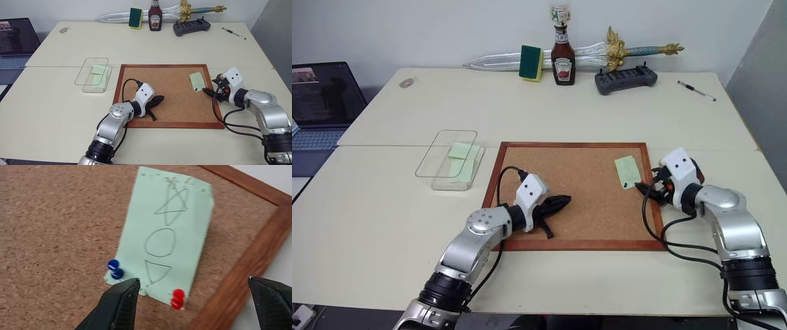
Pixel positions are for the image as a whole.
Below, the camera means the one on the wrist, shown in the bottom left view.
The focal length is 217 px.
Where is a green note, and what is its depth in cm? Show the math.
Pixel: (165, 248)
Edge pixels: (147, 294), (179, 174)
Size in the image = sqrt((179 - 147)^2 + (294 - 174)^2) = 124 px
Actual size: about 7.3 cm
Distance = focal length * actual size / size in the image = 217 * 7.3 / 124 = 12.8 cm
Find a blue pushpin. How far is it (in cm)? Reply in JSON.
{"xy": [114, 268], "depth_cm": 11.9}
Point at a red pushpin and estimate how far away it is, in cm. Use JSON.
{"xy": [177, 298], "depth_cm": 11.2}
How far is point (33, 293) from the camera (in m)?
0.119
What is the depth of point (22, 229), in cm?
14.2
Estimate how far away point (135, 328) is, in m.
0.113
